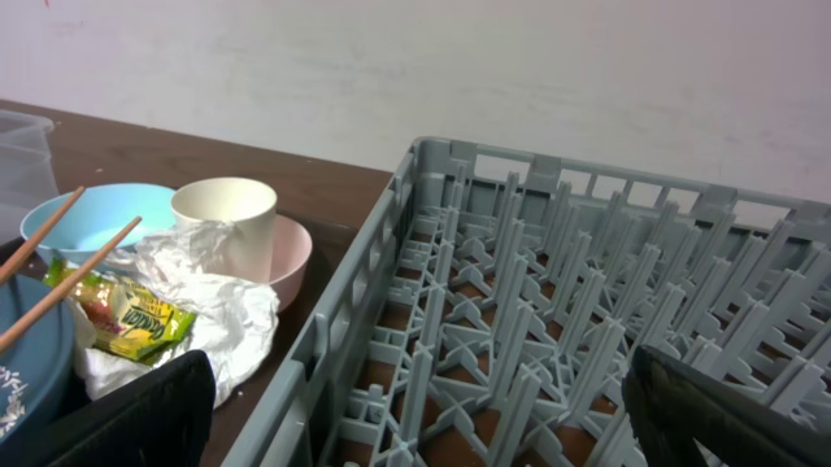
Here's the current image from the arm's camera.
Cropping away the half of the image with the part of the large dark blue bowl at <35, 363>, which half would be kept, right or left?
right
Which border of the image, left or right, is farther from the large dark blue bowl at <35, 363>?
right
